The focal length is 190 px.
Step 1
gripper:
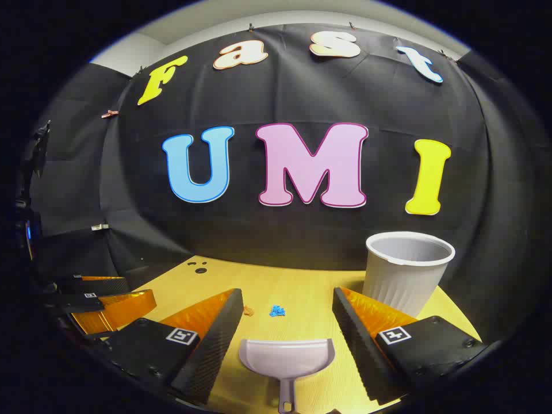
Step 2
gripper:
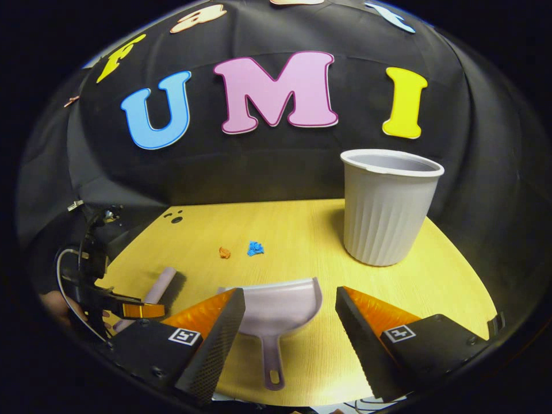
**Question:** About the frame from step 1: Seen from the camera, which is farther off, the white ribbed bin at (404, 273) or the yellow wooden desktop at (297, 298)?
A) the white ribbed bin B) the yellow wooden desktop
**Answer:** B

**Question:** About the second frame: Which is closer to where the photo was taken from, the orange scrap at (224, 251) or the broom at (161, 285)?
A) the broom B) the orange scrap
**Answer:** A

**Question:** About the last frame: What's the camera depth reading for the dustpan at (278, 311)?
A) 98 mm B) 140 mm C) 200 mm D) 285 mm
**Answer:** D

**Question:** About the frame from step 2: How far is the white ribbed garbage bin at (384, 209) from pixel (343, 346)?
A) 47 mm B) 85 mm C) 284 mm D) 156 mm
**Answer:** C

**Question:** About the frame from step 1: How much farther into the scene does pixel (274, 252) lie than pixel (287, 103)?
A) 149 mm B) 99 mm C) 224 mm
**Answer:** A

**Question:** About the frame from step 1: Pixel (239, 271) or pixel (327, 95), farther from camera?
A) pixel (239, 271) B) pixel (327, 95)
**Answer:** A

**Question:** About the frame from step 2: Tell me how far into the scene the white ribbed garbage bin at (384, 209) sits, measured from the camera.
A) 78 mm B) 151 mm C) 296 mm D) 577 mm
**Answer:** C

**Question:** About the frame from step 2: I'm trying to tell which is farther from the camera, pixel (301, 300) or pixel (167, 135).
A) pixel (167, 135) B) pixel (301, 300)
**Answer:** A

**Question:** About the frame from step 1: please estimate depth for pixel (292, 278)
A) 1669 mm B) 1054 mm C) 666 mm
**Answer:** C

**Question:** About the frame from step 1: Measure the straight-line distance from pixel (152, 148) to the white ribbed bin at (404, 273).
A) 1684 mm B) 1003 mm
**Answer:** B

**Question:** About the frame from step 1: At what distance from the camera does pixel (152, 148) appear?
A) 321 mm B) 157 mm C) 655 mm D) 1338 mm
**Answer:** C

